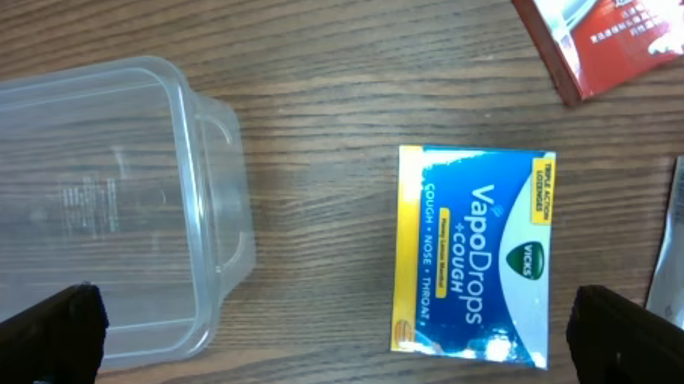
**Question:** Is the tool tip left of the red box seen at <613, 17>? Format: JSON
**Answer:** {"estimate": true}

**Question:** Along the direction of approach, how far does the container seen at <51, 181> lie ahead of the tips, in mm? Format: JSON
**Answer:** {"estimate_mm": 214}

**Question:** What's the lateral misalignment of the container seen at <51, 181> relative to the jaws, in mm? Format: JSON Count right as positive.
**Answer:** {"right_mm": -191}

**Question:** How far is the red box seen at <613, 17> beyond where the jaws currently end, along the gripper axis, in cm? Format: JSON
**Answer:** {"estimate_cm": 18.2}

